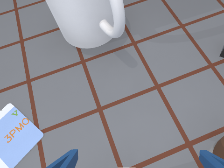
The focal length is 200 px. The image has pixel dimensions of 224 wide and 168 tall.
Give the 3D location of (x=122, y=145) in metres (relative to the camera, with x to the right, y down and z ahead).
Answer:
(0.009, 0.053, 0.175)

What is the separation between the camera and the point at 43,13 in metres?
0.269

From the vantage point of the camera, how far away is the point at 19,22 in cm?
26.7

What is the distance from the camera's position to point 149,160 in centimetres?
16.6

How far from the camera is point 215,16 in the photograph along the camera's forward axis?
230 millimetres

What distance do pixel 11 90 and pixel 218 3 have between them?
256mm

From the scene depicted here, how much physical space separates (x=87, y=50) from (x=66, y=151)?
11.0 cm

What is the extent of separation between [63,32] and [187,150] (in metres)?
0.171

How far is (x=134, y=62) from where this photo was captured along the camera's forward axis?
0.703 ft

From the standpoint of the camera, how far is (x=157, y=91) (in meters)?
0.195

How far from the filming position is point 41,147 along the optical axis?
184mm

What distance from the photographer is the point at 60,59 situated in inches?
9.05

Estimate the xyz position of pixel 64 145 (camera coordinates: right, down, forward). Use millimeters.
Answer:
(-42, 54, 182)

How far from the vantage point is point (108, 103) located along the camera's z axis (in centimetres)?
19.6

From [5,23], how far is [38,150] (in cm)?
17.4

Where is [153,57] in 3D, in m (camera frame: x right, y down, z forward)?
(0.044, -0.029, 0.215)
